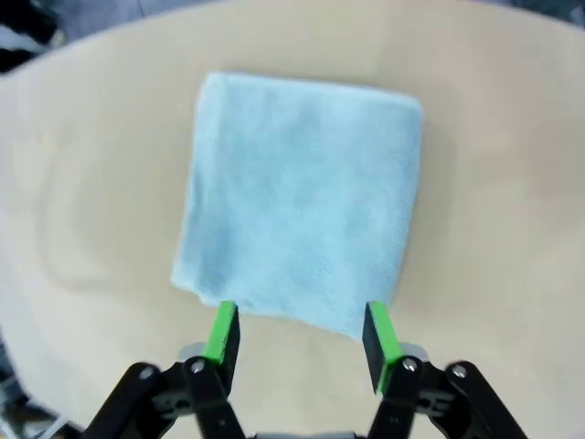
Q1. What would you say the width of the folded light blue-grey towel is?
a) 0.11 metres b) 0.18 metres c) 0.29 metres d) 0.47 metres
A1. b

